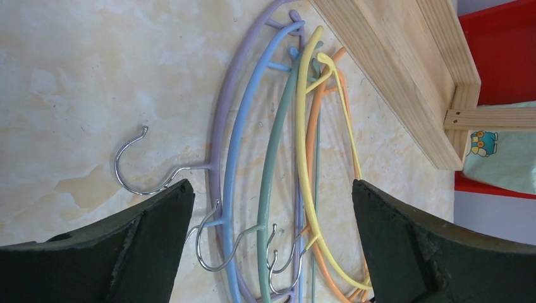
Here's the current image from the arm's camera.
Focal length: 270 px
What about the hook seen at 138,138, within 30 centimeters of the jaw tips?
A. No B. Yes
B. Yes

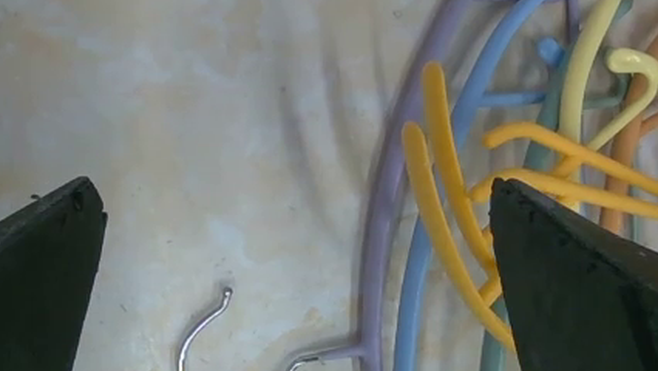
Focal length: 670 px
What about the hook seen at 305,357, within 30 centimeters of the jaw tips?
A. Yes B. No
A. Yes

